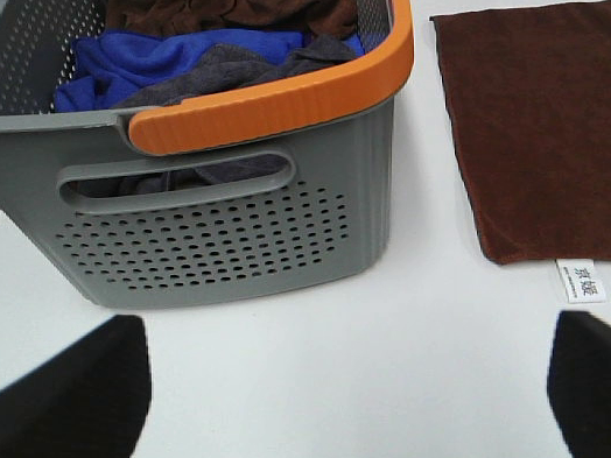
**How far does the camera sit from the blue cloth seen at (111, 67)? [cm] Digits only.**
46.4

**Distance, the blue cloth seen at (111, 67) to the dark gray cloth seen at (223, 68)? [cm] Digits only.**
9.3

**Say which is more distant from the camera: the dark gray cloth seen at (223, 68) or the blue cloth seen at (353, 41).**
blue cloth

